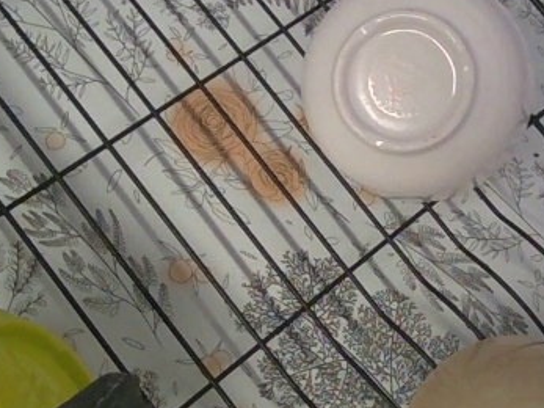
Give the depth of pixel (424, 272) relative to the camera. I'd say 35cm.
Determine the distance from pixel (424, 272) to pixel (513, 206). 7cm
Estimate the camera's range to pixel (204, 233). The depth is 34cm.
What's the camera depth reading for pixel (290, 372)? Around 33cm.
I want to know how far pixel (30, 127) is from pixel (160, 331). Straight line: 12cm.
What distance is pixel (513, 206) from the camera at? The depth is 36cm.
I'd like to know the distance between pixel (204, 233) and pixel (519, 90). The distance is about 16cm.
